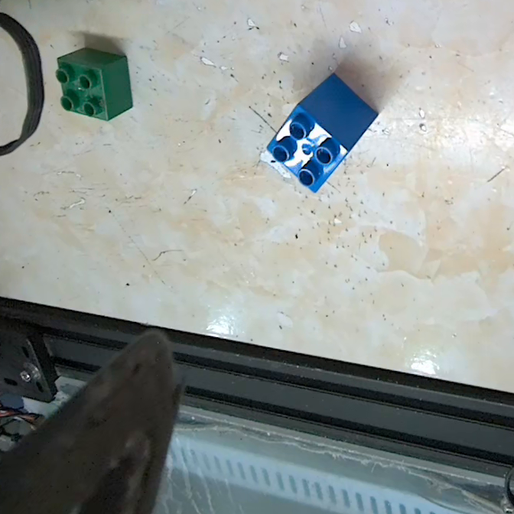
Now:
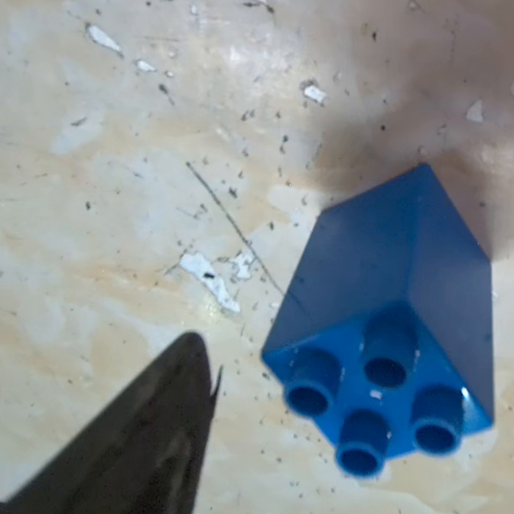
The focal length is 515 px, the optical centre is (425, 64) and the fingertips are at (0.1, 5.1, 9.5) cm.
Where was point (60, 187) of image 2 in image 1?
[208, 136]
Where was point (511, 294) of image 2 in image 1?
[393, 127]
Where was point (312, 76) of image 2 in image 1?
[280, 50]
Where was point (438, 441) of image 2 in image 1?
[325, 158]
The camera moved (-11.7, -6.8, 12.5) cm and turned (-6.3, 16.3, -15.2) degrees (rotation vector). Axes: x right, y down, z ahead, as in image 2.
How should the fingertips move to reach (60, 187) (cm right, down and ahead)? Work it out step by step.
Match in image 1: (208, 136)
Lens distortion: small
Corrected for the turn = (208, 136) rotated by (6.3, -16.3, 15.2) degrees = (2, -5)
Parallax in y = -5 - 187 = -192 px
Pixels from centre = -5 - 64 = -69 px
Depth = (focal length · move down - pixels from centre · move ahead) / parallax = (515 · (-6.8) - (-69) · 12.5) / (-192) = (-3502 - (-862.5)) / (-192) = -2639.5 / (-192) = 13.7 cm
Right of the camera ≈ -9.7 cm
Down from the camera ≈ 3.1 cm
From the fingertips = (right, down, depth) - fingertips = (-9.7, 3.1, 13.7) - (0.1, 5.1, 9.5) = (-9.8, -2.0, 4.2) cm
Between the fingers? no
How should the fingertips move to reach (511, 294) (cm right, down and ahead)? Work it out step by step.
Match in image 1: (393, 127)
Lens distortion: small
Corrected for the turn = (393, 127) rotated by (6.3, -16.3, 15.2) degrees = (232, 41)
Parallax in x = 232 - 511 = -279 px
Pixels from centre = 232 - 425 = -193 px
Depth = (focal length · move right - pixels from centre · move ahead) / parallax = (515 · (-11.7) - (-193) · 12.5) / (-279) = (-6025.5 - (-2412.5)) / (-279) = -3613 / (-279) = 12.9 cm
Right of the camera ≈ 2.2 cm
Down from the camera ≈ 5.4 cm
From the fingertips = (right, down, depth) - fingertips = (2.2, 5.4, 12.9) - (0.1, 5.1, 9.5) = (2.1, 0.3, 3.4) cm
Between the fingers? no
